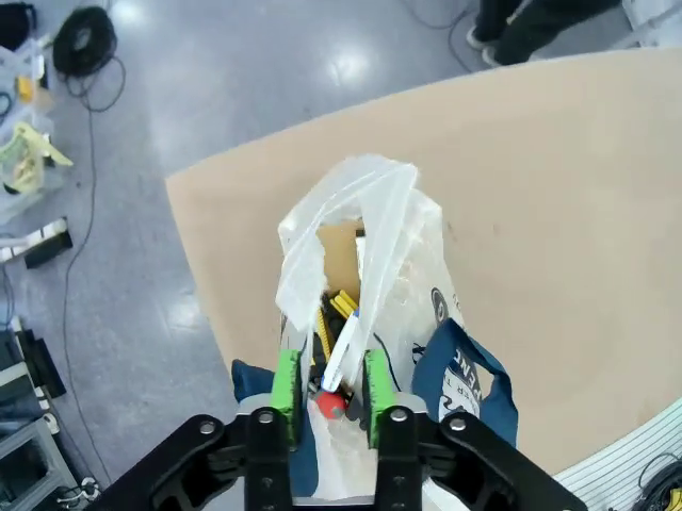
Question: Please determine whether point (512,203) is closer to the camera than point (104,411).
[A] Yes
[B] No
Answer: [A]

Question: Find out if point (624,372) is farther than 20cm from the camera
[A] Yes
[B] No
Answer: [A]

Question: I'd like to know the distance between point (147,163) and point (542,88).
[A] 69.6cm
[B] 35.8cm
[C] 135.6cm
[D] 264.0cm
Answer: [C]

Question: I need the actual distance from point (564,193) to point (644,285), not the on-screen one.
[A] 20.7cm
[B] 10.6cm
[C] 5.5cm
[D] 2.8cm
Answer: [A]

